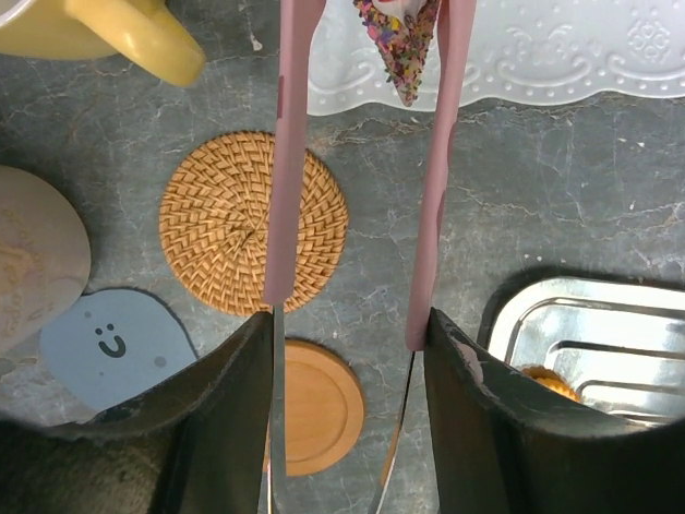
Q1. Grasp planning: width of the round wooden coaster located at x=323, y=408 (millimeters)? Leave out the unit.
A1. 45

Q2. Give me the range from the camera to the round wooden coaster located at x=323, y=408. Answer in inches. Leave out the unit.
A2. 10.9

